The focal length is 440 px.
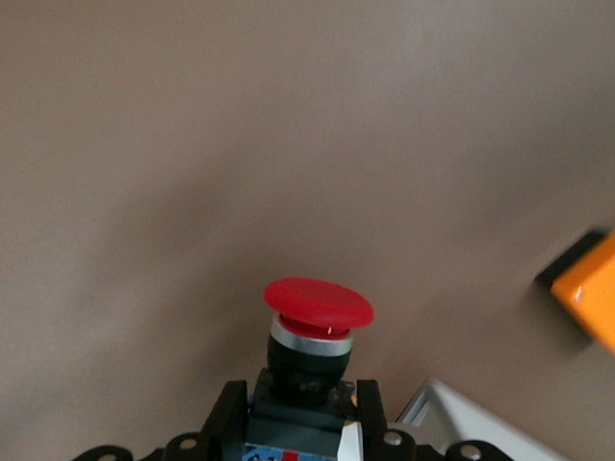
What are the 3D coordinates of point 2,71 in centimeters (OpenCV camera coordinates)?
(-26.5, -13.8, 39.6)

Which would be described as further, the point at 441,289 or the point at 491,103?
the point at 441,289

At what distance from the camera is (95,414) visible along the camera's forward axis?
437 millimetres

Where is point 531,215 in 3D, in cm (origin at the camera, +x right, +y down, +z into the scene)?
(20.5, -1.4, 38.8)

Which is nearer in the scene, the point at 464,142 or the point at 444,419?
the point at 444,419

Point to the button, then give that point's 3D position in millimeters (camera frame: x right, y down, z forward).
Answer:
(313, 330), at (2, 33, 144)

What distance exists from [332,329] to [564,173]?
335 mm

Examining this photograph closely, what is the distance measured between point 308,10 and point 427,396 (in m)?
0.36

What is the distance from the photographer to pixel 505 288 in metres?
0.40

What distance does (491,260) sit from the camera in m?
0.40

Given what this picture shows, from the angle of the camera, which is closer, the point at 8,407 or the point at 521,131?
the point at 521,131

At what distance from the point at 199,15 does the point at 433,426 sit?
1.322 ft

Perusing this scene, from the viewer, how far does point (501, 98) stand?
14.80 inches

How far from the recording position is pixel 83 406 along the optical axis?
0.44 m

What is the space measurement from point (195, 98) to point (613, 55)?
1.195ft

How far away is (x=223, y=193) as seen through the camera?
1.315ft

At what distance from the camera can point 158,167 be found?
1.314 ft

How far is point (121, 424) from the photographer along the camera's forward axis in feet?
1.44
